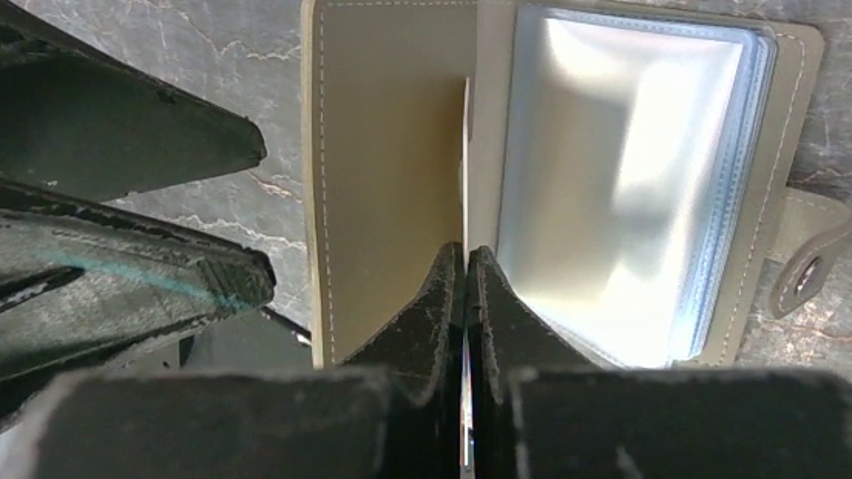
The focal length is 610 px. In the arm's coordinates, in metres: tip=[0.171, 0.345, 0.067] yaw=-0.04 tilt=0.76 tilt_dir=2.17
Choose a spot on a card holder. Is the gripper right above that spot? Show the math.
Card holder: pixel (392, 56)
Where the gripper would land: (545, 201)
Offset right in the image ≈ -0.011 m
Offset up in the image ≈ 0.050 m
Image right, in the arm's axes = (cos(yaw), sin(yaw)) = (cos(-0.04), sin(-0.04)) = (0.999, -0.040)
Image up, in the arm's axes = (-sin(yaw), cos(yaw)) = (0.040, 0.999)
Move = offset right * image right + offset up * image up = -0.011 * (0.999, -0.040) + 0.050 * (0.040, 0.999) = (-0.009, 0.050) m
New position = tip + move = (0.171, 0.345) + (-0.009, 0.050) = (0.162, 0.395) m
Length of the move = sqrt((-0.009)^2 + 0.050^2) = 0.051 m
Lined up (within 0.02 m)? 0.051 >= 0.02, so no
